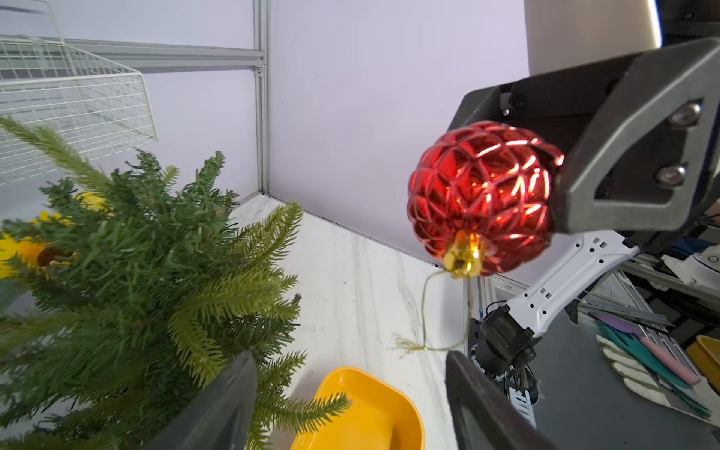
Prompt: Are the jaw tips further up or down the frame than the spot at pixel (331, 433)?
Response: up

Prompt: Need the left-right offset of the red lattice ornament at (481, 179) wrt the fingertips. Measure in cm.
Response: right 4.3 cm

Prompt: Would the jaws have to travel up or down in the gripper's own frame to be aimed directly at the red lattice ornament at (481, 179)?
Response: up

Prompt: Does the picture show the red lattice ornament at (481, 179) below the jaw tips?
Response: no

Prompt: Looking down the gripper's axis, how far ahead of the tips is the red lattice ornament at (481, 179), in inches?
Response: 0.8 in

